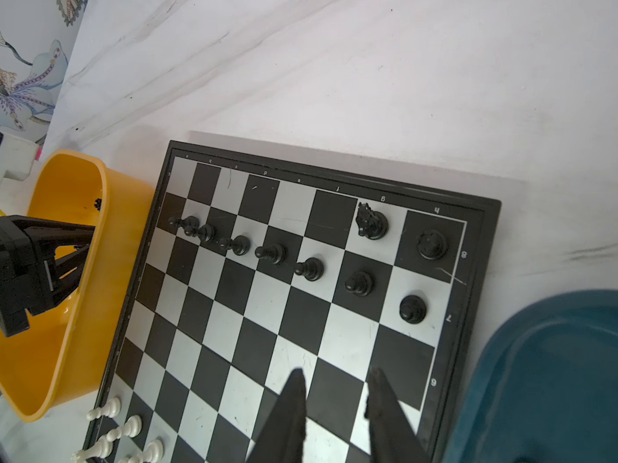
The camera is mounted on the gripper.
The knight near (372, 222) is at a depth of 18.0 centimetres.
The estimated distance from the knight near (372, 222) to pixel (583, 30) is 17.1 centimetres.
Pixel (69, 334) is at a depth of 29.0 centimetres.
